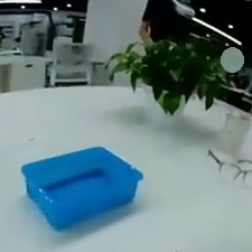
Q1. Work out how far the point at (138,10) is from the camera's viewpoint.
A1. It's roughly 2924 mm from the lens.

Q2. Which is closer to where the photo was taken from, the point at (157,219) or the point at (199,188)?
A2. The point at (157,219) is closest.

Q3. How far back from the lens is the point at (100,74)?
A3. Approximately 2911 mm.

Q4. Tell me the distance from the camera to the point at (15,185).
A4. Depth: 380 mm.

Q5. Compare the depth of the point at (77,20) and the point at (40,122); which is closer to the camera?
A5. The point at (40,122) is the nearer one.

